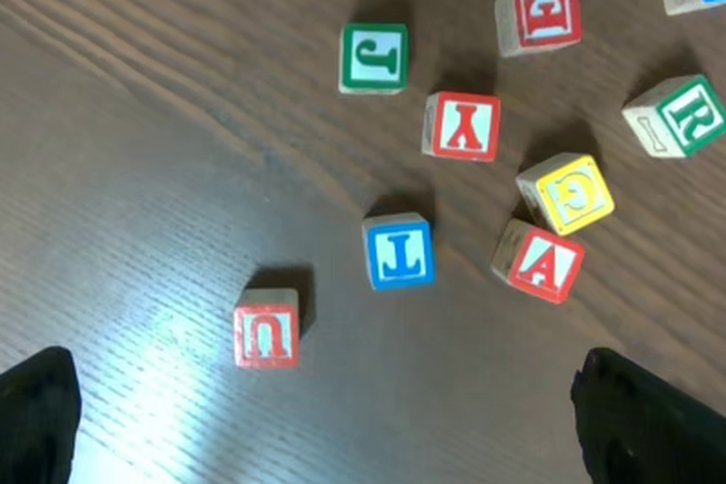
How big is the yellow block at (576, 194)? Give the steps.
Physical size ≈ 3.0 cm
Opposite edges: (544, 209), (602, 183)
Size in pixels = √((602 - 544)² + (209 - 183)²) = 64 px
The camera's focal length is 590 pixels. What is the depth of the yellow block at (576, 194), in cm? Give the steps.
Distance = focal length × physical size / size in pixels = 590 × 3.0 / 64 = 27.7 cm
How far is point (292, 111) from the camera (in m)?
0.306
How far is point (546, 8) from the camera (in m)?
0.274
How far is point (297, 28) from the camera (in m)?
0.303
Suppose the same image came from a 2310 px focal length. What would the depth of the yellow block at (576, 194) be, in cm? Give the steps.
Distance = focal length × physical size / size in pixels = 2310 × 3.0 / 64 = 108.3 cm
